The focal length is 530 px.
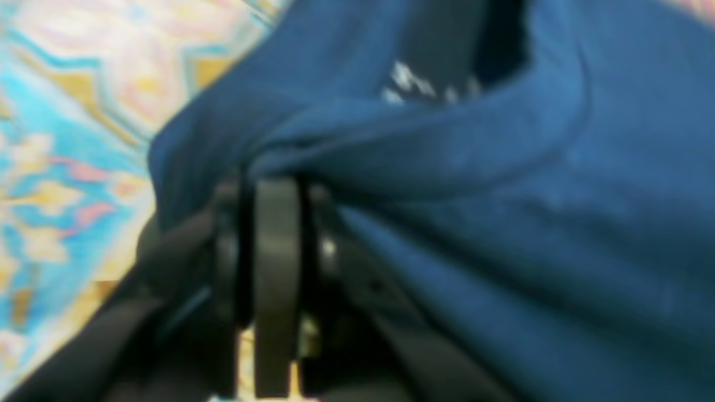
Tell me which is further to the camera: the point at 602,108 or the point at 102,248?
the point at 602,108

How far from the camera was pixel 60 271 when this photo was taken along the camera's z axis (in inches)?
6.80

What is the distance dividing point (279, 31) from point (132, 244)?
3.85 inches

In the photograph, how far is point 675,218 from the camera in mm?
235

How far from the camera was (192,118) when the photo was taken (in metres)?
0.19

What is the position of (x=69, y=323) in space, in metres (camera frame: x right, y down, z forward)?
(-0.100, 0.042, 0.171)

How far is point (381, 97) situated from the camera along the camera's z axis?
0.21m

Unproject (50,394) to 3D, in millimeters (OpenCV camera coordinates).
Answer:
(-37, 23, 58)

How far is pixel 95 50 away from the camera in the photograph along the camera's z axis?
189mm

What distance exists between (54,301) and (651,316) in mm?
228

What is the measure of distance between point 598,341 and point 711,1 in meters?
0.16

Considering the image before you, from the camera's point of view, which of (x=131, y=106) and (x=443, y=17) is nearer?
(x=131, y=106)

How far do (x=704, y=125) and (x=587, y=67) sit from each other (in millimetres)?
55

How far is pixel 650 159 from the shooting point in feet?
0.78

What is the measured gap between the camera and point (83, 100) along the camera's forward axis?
18.5cm

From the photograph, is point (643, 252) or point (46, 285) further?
point (643, 252)

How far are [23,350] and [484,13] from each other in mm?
218

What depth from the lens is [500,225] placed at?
0.710 feet

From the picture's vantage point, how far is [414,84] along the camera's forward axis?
218 millimetres

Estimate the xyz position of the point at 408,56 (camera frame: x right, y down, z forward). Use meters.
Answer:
(0.018, -0.056, 0.219)

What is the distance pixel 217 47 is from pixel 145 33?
0.03m
